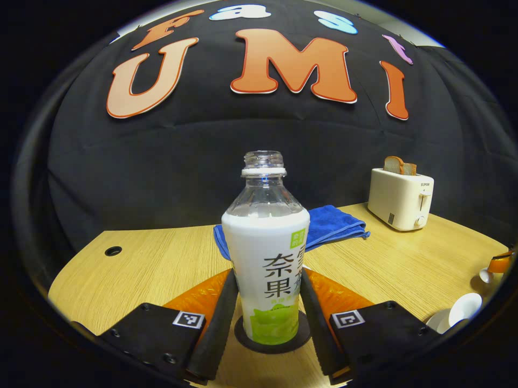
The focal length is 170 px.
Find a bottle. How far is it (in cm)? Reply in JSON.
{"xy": [267, 258], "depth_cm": 9.1}
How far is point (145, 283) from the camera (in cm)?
21.8
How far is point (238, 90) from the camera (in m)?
0.347
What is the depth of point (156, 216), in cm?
42.3
